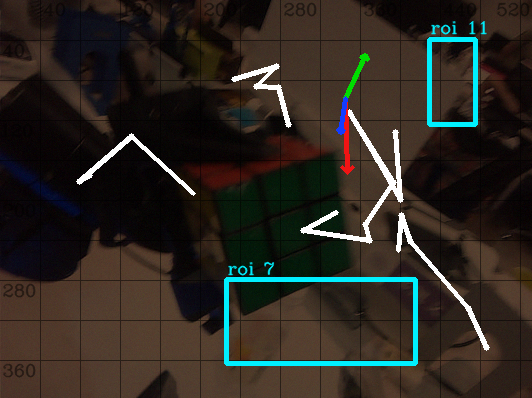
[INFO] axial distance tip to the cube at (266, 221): 2.9 inches.
